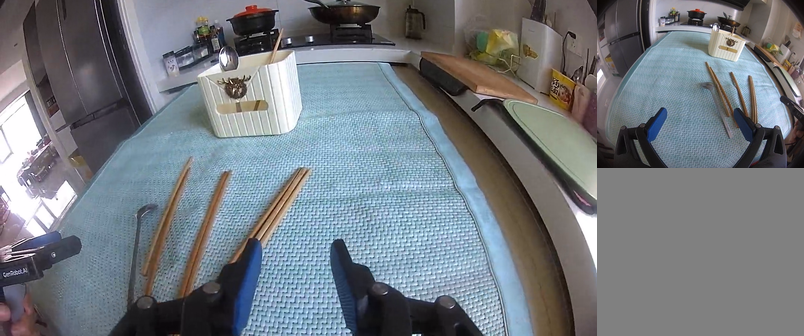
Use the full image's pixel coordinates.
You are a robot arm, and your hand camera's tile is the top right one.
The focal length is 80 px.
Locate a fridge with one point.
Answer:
[621, 38]

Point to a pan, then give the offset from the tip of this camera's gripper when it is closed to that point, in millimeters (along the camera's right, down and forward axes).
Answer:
(728, 22), offset (334, -776, 538)

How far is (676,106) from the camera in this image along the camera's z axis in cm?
18.5

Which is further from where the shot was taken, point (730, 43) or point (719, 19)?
point (719, 19)

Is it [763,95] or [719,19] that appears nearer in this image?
[763,95]

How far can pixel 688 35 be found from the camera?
551mm

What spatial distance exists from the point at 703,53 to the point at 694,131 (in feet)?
1.099

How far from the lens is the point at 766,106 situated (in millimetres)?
222

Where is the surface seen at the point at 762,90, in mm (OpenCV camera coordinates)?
(278, 23, 273)

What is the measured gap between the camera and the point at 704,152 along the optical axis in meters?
0.122

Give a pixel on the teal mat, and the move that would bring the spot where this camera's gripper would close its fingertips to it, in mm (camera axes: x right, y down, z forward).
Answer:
(674, 80), offset (-77, -51, 108)

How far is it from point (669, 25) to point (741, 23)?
114.1cm

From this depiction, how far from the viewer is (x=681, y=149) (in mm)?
122

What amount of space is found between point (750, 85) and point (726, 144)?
24.2 centimetres

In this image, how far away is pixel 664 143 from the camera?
0.121 meters

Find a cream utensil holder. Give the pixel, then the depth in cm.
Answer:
(726,47), 31.9 cm

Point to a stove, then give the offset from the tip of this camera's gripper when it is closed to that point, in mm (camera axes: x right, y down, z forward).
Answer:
(696, 22), offset (-36, -784, 606)

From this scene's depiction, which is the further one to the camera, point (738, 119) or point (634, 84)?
point (634, 84)

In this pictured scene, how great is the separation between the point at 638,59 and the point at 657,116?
358 millimetres

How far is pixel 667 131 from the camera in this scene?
142 millimetres

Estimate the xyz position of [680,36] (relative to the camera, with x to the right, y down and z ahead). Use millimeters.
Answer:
(-154, -385, 522)

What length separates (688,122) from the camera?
0.163 metres

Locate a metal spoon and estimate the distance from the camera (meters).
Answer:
(716, 103), 0.205 meters
